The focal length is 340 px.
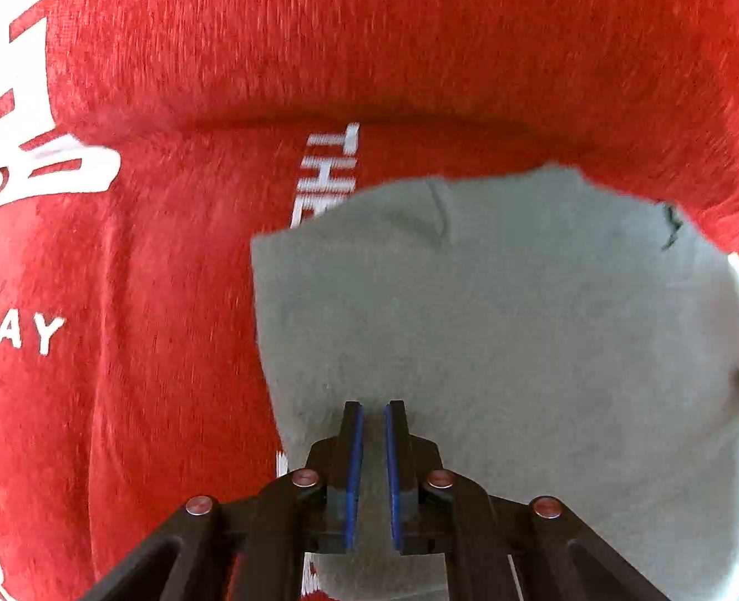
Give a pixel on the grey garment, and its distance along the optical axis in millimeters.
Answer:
[512,333], 179 millimeters

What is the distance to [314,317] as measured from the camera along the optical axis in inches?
6.99

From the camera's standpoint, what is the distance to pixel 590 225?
0.678 ft

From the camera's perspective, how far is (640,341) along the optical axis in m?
0.178

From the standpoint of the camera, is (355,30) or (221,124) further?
(221,124)

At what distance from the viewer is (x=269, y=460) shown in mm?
154

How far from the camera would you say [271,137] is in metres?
0.224

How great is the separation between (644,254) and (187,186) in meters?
0.342

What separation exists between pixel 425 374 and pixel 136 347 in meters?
0.168

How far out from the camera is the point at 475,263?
0.610ft

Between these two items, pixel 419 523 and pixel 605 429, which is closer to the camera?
pixel 419 523

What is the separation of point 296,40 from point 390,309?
161mm

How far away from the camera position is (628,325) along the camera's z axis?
18.2 cm

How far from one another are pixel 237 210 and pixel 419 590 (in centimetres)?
24.3

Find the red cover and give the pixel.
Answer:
(150,83)

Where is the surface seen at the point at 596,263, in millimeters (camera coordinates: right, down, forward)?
(155, -28, 197)

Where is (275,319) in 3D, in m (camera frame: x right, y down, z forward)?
(-0.050, 0.010, 0.178)

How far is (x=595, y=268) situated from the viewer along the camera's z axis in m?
0.195
